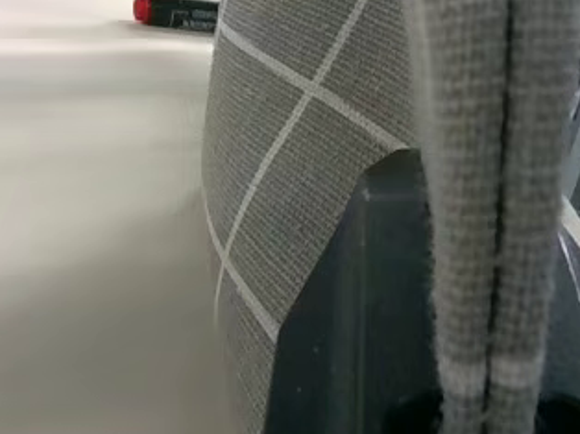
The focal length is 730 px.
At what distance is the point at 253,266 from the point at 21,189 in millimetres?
116

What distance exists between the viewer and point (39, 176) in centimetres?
23.5

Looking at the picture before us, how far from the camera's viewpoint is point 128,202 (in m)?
0.230

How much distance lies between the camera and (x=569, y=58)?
0.054m

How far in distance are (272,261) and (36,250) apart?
93 mm

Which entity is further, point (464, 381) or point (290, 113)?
point (290, 113)

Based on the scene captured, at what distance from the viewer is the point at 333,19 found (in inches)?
4.70

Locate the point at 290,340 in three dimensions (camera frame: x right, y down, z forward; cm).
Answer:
(0.0, 1.1, 6.8)

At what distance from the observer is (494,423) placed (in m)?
0.059

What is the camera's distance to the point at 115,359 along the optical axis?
6.44 inches

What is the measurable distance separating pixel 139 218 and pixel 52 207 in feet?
0.079

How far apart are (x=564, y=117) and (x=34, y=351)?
0.136 meters

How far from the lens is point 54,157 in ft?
0.811

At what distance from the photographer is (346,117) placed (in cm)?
11.5

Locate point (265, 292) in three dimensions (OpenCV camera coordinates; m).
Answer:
(-0.004, 0.013, 0.133)

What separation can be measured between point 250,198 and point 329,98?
29 mm

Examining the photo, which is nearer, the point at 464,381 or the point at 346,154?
the point at 464,381

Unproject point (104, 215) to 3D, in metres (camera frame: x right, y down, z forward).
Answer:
(-0.053, -0.001, 0.221)

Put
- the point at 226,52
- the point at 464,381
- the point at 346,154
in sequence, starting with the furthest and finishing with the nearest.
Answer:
the point at 226,52
the point at 346,154
the point at 464,381

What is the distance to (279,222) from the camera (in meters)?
0.129

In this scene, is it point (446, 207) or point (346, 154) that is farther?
point (346, 154)

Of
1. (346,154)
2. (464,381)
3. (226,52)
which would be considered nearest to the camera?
(464,381)

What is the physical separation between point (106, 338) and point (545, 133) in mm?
133
